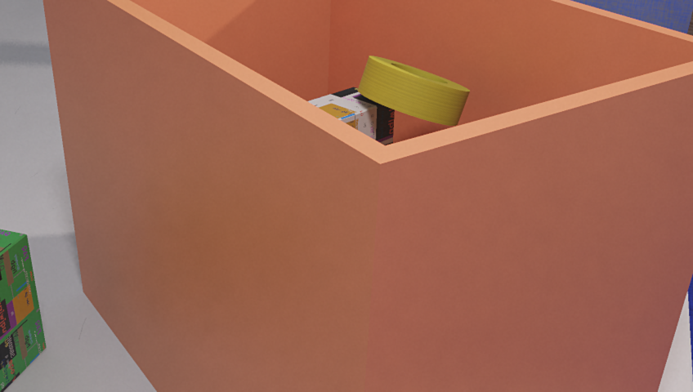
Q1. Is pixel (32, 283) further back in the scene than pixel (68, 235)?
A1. Nope

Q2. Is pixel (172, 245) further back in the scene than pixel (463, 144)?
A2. Yep

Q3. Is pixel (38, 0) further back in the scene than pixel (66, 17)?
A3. Yep

